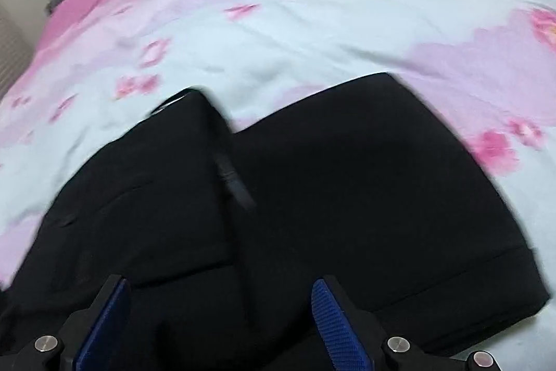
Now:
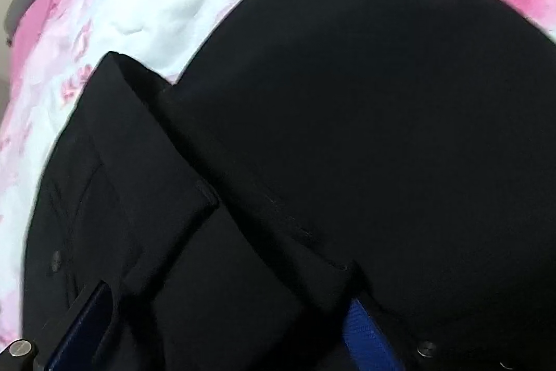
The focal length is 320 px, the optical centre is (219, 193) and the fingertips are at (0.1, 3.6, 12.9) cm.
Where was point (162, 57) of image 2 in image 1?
[231, 102]
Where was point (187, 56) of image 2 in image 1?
[253, 109]
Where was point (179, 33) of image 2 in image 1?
[251, 90]
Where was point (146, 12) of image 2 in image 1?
[227, 60]
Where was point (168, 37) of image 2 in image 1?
[241, 89]
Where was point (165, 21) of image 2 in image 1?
[242, 76]
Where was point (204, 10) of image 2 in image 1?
[277, 82]
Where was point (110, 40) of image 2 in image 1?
[186, 67]
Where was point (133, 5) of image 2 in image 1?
[217, 48]
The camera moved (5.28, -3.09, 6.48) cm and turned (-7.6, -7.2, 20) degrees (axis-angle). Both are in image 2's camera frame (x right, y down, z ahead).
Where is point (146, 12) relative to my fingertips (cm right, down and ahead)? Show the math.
In image 1: (227, 60)
Lens distortion: too large to triangulate
Depth by eye ≈ 23.4 cm
Right of the camera ≈ -6.2 cm
Down from the camera ≈ -15.3 cm
From the fingertips = (right, down, depth) - fingertips = (-6.2, -15.3, 23.4) - (0.1, 3.6, 12.9) = (-6.3, -18.9, 10.5) cm
Is that point where the fingertips would close? no
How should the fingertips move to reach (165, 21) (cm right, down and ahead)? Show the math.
In image 1: (242, 76)
Lens distortion: too large to triangulate
Depth by eye ≈ 21.6 cm
Right of the camera ≈ -4.1 cm
Down from the camera ≈ -13.1 cm
From the fingertips = (right, down, depth) - fingertips = (-4.1, -13.1, 21.6) - (0.1, 3.6, 12.9) = (-4.2, -16.7, 8.7) cm
Is that point where the fingertips would close? no
